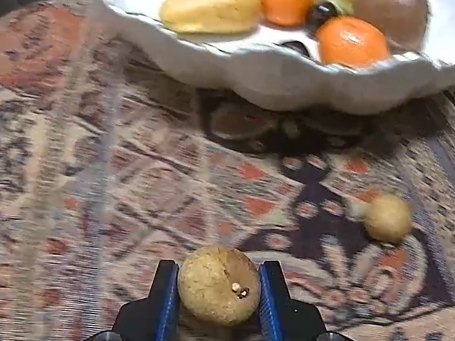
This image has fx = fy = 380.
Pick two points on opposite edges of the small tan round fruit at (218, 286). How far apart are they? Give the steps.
Real span ≈ 2.6 cm
Edges: (218, 244), (218, 326)
Span in the image = 326 - 244 = 82 px
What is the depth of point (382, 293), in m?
0.143
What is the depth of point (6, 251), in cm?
15.1
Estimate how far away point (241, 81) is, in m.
0.165
